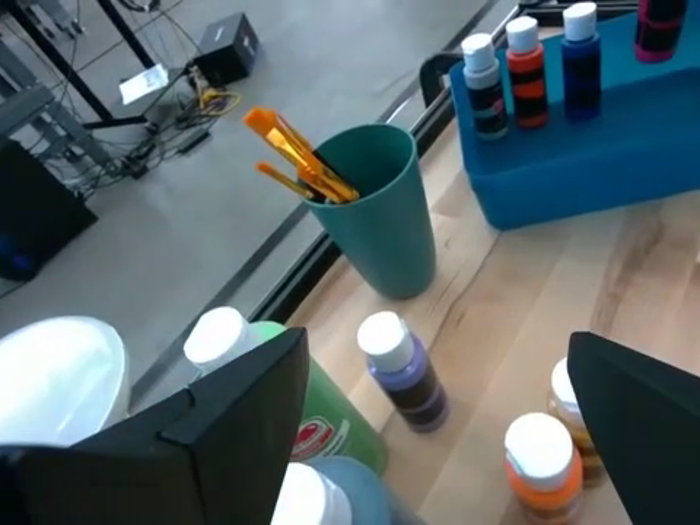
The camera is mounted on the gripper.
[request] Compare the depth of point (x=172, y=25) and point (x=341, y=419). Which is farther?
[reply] point (x=172, y=25)
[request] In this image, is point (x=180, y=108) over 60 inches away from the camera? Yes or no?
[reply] yes
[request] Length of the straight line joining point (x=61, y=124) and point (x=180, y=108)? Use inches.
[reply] 26.2 inches
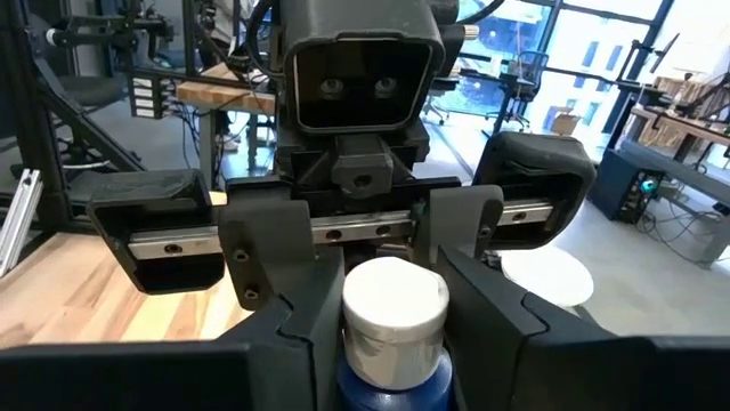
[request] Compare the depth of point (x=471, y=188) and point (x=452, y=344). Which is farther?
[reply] point (x=471, y=188)
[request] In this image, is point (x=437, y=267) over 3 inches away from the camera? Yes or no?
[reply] yes
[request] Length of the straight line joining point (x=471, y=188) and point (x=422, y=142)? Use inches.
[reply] 1.1 inches
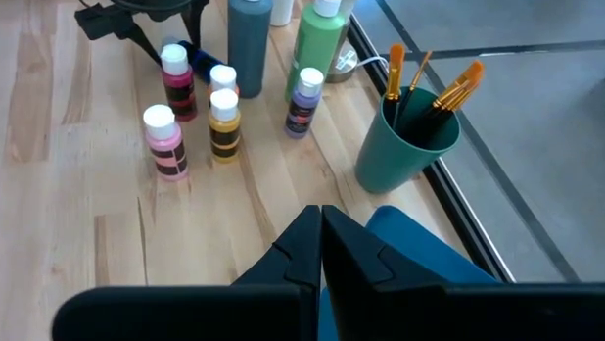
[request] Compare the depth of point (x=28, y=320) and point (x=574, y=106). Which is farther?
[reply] point (x=574, y=106)
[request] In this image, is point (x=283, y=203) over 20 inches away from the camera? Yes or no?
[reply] no
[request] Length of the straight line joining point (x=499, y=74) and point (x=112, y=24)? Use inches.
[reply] 90.3 inches
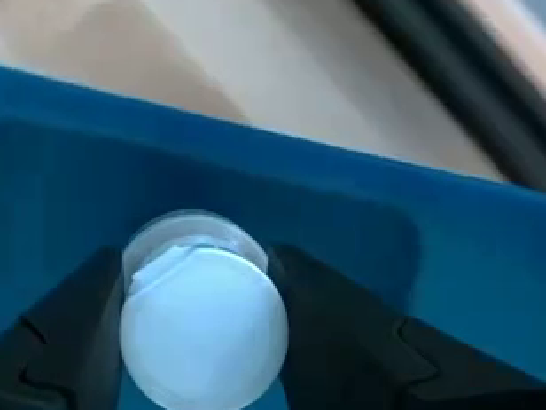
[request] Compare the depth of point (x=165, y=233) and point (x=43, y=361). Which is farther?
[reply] point (x=165, y=233)
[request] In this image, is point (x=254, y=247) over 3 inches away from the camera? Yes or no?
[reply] yes
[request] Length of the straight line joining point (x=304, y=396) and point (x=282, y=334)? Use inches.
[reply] 0.4 inches
